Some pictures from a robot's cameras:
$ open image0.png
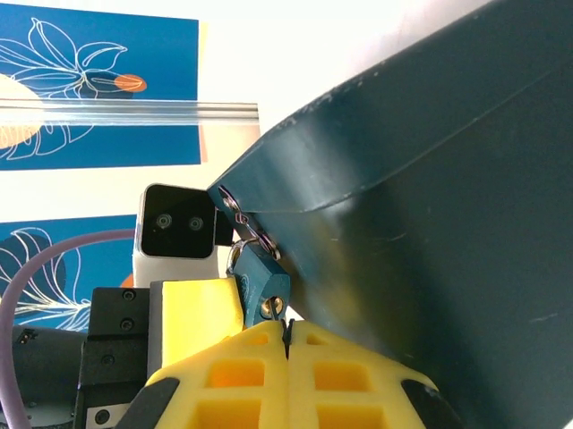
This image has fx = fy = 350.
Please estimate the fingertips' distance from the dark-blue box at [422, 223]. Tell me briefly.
Roughly 5.1 centimetres.

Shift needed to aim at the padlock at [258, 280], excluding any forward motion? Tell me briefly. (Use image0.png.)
1.0 centimetres to the left and 0.1 centimetres up, roughly.

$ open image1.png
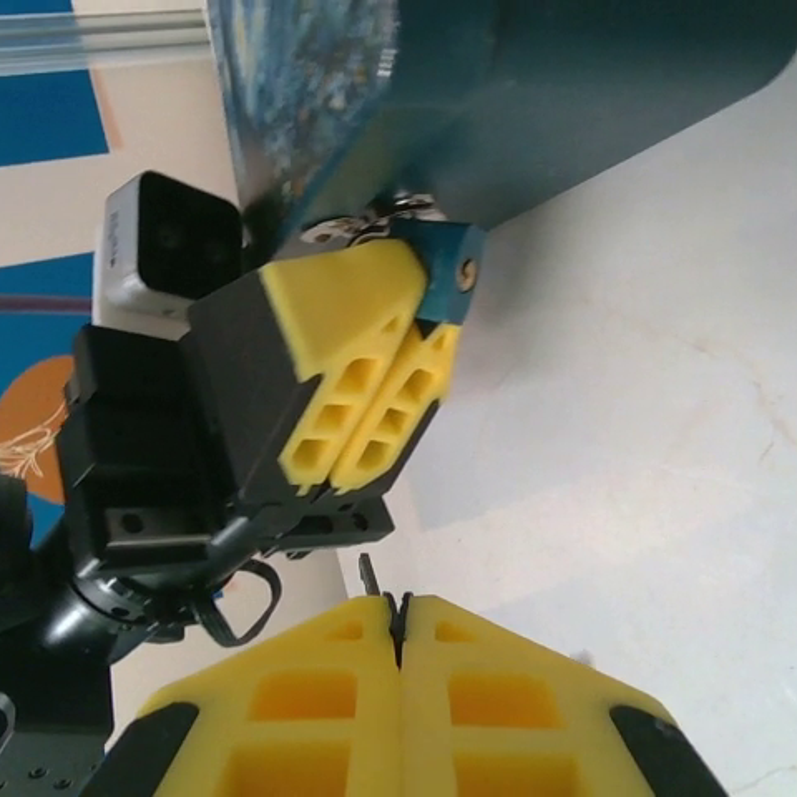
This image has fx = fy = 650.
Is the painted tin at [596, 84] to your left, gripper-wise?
No

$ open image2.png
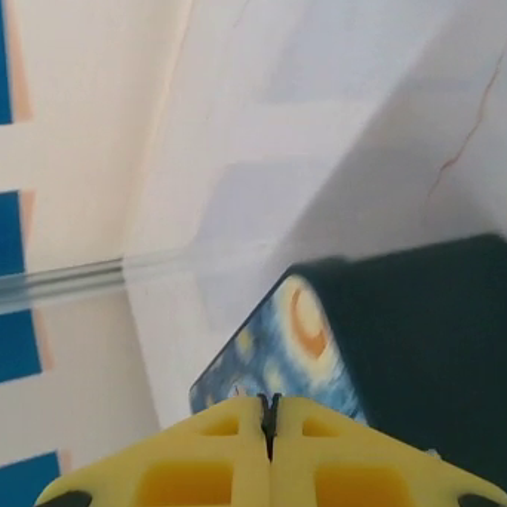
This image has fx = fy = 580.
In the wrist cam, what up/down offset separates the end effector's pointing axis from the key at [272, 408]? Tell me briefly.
Moving 1.0 centimetres up aligns it.

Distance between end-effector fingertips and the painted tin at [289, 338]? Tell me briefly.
My estimate: 8.5 centimetres.

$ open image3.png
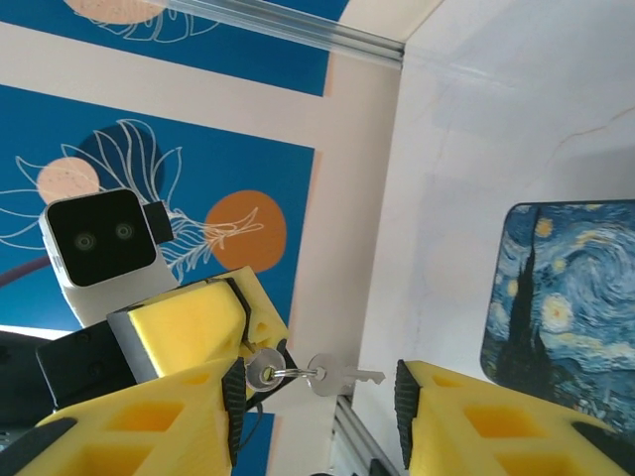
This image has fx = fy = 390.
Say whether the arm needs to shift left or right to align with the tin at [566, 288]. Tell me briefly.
Hmm, right.

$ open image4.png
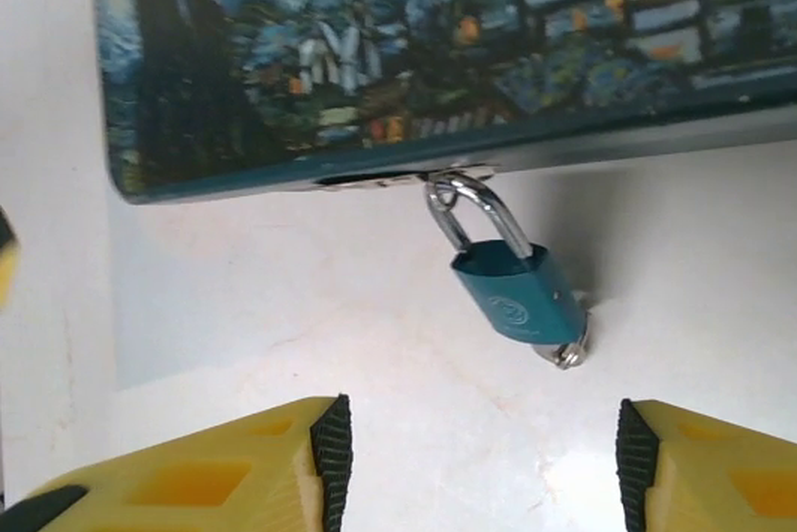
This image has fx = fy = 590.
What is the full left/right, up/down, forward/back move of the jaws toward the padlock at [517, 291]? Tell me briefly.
Move the gripper 0.7 centimetres to the right, 0.0 centimetres up and 3.8 centimetres forward.

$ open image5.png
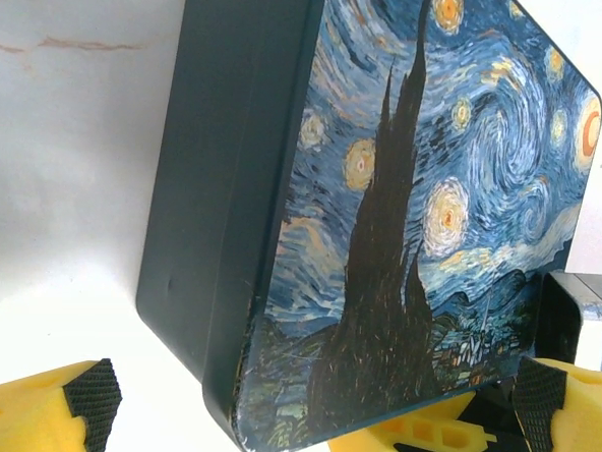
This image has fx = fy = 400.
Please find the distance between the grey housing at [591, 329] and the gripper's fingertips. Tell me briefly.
The grey housing at [591, 329] is 10.2 centimetres away.

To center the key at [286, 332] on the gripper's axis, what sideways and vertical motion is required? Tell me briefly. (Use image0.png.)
0.1 centimetres to the left and 1.0 centimetres up, then it's aligned.

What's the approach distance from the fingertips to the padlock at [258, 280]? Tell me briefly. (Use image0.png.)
Estimated 2.4 centimetres.

